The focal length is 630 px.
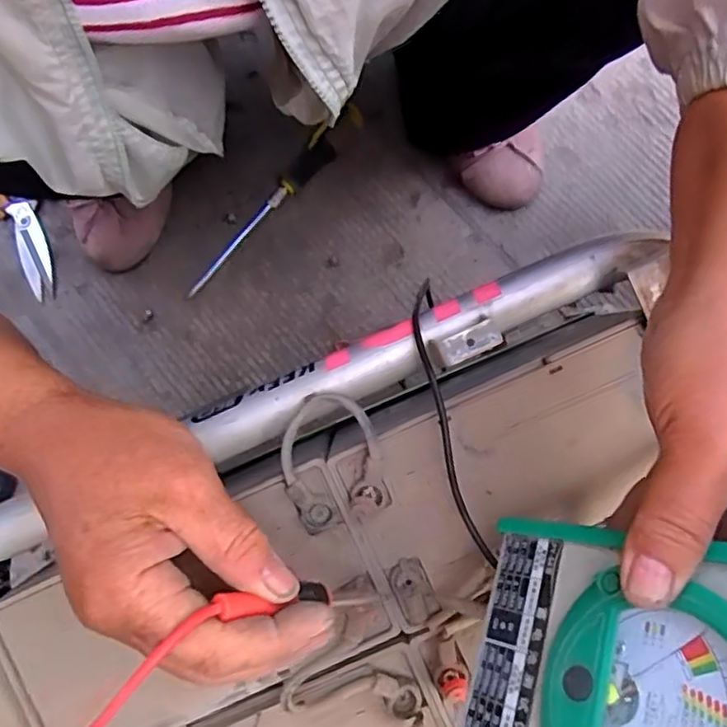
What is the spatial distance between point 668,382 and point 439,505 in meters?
0.142

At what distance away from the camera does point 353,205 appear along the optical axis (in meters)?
0.653

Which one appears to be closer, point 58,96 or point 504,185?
point 58,96

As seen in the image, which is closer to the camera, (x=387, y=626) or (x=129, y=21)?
(x=129, y=21)

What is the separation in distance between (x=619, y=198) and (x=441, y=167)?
183 mm

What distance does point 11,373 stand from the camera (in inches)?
9.82

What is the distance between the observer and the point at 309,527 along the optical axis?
0.317 m

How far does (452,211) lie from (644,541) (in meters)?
0.486

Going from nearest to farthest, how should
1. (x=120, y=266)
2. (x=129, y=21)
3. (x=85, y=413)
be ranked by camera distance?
(x=85, y=413), (x=129, y=21), (x=120, y=266)

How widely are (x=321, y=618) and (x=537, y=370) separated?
164 millimetres

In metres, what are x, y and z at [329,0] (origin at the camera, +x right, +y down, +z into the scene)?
(-0.014, -0.148, 0.255)

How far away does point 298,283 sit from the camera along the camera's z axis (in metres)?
0.633

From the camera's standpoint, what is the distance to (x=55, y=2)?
0.836ft

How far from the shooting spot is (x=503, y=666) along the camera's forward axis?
0.243 m

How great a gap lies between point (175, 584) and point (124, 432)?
0.061 meters

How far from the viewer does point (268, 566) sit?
24.3cm

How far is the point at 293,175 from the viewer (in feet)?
2.074

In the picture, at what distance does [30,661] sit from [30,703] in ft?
0.064

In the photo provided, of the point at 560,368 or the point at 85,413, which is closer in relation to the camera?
the point at 85,413

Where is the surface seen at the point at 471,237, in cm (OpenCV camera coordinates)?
(11.0, -12.7, 63.4)

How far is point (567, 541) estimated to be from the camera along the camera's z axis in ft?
0.813

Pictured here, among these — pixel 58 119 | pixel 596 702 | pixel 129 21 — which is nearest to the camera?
pixel 596 702

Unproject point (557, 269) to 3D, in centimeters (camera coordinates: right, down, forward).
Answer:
(10.2, -5.0, 33.0)
